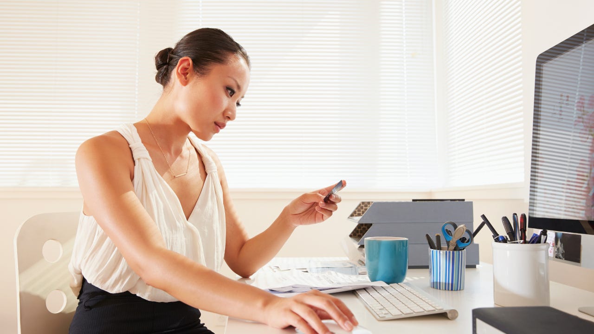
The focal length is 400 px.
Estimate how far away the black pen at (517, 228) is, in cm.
74.8
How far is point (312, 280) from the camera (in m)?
0.88
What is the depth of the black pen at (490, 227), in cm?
79.3
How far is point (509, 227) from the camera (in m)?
0.76
